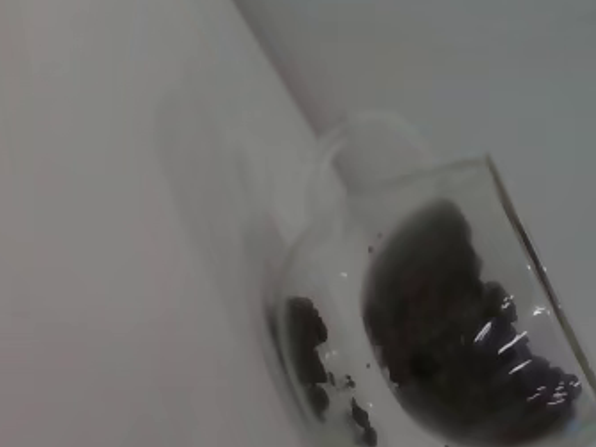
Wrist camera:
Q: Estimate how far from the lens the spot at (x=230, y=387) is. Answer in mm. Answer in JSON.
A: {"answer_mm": 255}
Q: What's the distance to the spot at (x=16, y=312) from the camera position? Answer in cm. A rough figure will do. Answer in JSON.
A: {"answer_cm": 18}
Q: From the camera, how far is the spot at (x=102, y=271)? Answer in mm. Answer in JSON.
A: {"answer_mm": 216}
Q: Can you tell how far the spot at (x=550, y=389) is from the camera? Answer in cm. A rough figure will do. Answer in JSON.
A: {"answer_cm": 28}
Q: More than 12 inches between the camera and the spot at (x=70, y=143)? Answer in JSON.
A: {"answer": false}
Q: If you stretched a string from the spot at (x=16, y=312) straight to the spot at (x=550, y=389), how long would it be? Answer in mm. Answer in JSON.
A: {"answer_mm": 155}
